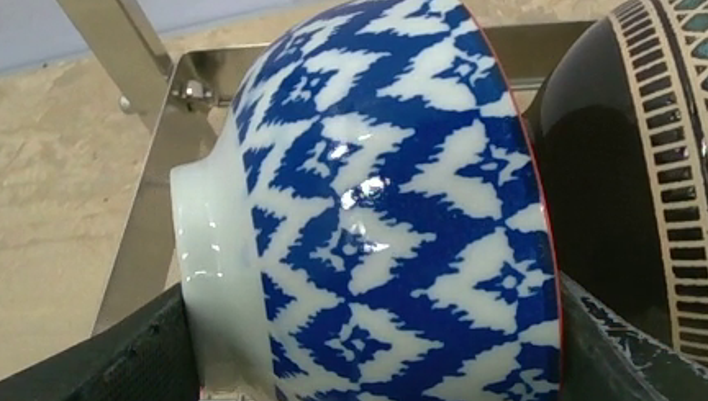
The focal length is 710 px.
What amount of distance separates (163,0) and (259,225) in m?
0.337

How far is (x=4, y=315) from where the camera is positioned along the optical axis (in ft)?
1.002

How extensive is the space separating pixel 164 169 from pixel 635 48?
161 millimetres

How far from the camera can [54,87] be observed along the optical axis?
0.387 meters

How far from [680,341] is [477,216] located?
63mm

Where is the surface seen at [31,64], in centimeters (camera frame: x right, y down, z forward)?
(-18.8, -8.0, 42.9)

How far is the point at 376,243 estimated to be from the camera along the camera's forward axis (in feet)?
0.339

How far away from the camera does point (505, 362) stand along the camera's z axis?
0.343 feet

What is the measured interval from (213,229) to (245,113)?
21 millimetres

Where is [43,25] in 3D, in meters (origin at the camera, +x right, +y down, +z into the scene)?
(-0.176, -0.100, 0.414)

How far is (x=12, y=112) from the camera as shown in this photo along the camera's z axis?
383 millimetres

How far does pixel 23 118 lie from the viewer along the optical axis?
1.239ft

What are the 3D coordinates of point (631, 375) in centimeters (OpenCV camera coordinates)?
(3.6, 2.3, 8.9)

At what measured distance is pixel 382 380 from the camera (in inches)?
4.20

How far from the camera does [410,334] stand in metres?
0.104

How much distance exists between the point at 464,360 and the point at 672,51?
0.253ft

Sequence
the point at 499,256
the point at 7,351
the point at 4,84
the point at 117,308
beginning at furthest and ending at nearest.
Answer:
the point at 4,84
the point at 7,351
the point at 117,308
the point at 499,256

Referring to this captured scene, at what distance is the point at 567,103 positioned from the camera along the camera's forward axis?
0.156 metres

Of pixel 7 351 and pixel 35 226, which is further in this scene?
pixel 35 226

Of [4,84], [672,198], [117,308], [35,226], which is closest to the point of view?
[672,198]

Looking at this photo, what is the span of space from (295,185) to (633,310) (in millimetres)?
79

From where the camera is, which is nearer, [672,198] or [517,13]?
[672,198]

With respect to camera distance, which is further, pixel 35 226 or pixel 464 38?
pixel 35 226
